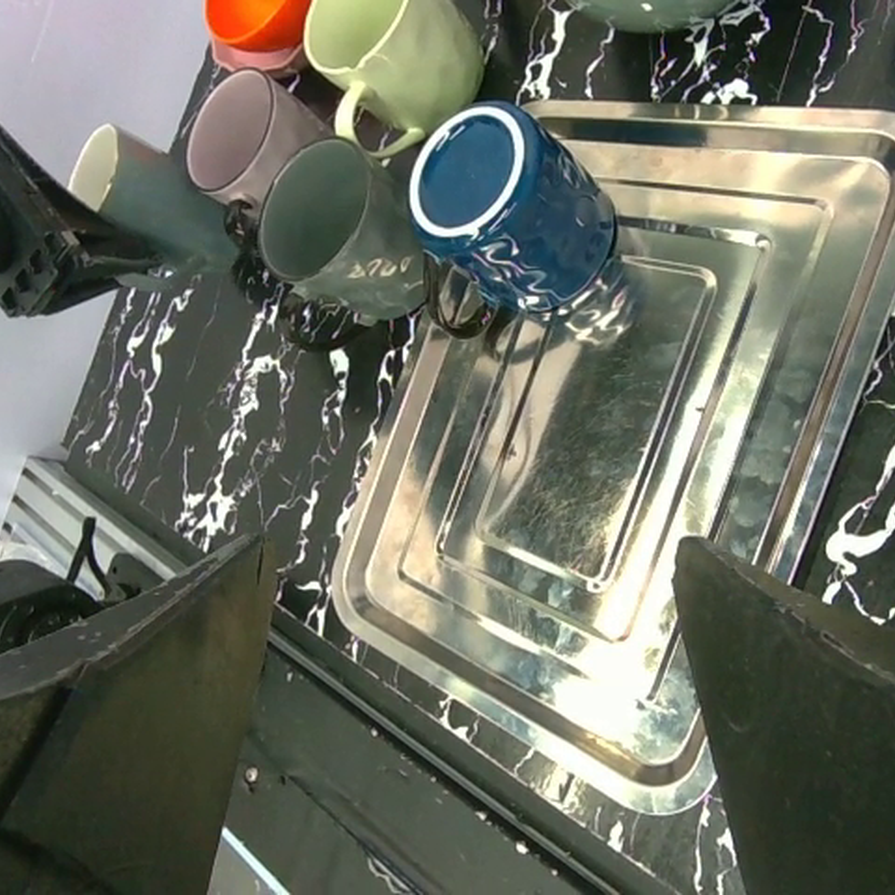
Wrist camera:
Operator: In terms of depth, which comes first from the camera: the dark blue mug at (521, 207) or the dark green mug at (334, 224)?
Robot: dark blue mug
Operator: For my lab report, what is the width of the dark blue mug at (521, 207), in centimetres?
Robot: 8.1
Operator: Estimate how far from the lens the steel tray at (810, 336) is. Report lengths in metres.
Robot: 0.346
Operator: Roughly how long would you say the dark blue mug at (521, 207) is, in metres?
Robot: 0.116
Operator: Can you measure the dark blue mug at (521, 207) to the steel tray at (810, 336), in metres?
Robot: 0.151
